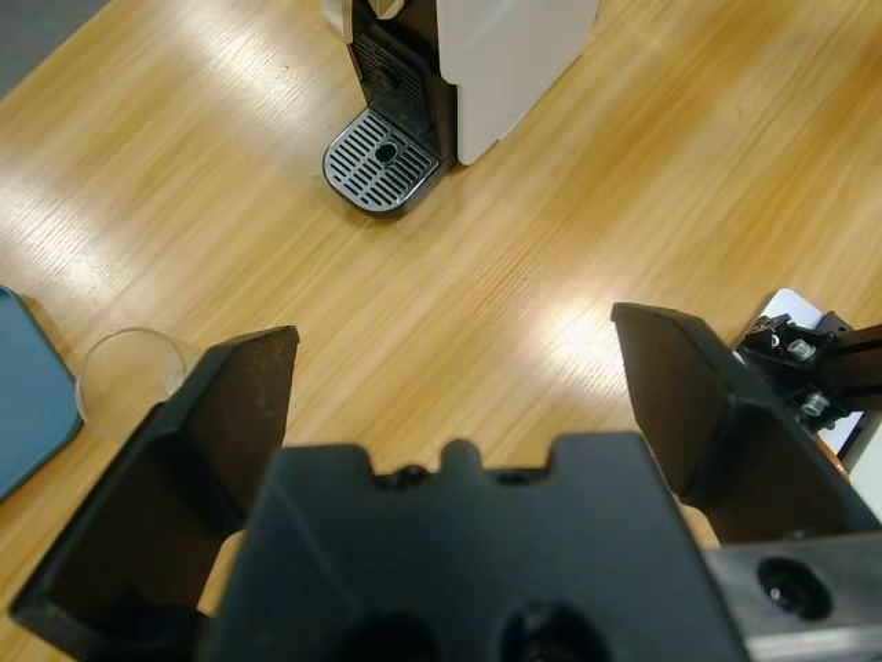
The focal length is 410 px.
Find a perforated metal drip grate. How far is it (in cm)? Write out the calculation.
Pixel: (375, 166)
Edges: (338, 137), (412, 195)
Size in the image = √((412 - 338)² + (195 - 137)²) = 94 px
True size ≈ 8.2 cm
Depth = focal length · true size / size in the image = 410 · 8.2 / 94 = 35.8 cm
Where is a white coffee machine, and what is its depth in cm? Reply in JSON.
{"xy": [451, 72], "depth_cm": 25.2}
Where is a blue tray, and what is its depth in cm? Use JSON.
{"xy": [37, 407], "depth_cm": 33.4}
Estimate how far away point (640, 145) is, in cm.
37.1
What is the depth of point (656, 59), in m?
0.386
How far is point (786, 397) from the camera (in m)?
0.296
